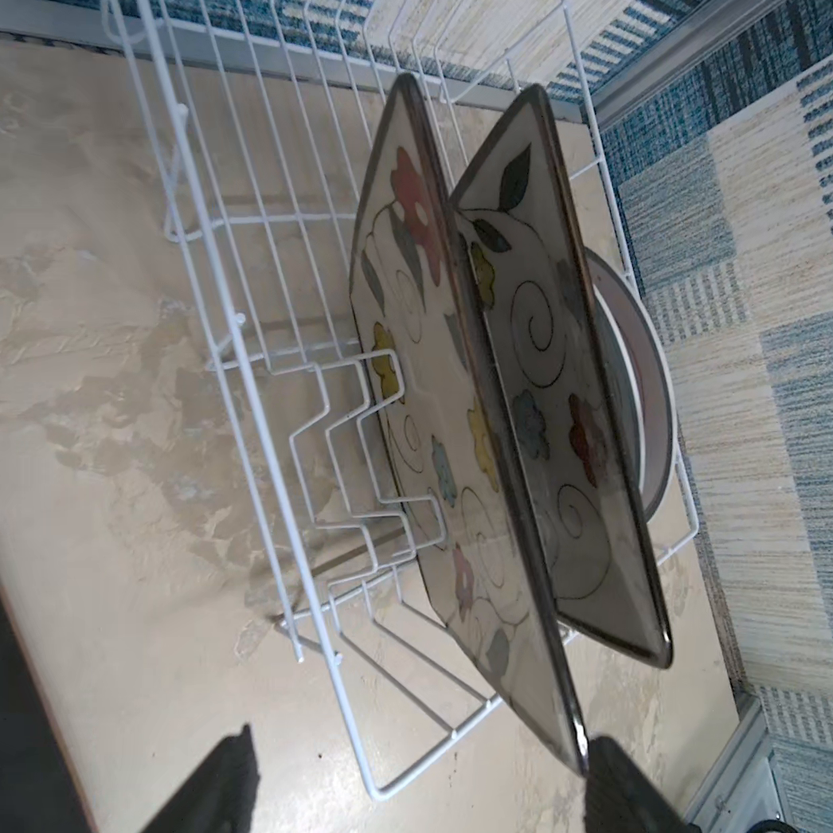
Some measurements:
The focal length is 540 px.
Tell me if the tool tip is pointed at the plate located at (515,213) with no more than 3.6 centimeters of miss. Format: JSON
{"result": false}

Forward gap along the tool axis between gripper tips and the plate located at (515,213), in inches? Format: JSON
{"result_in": 7.5}

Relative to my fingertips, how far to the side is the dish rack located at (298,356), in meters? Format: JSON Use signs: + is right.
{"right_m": -0.085}

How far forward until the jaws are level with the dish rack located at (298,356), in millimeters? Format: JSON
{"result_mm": 291}

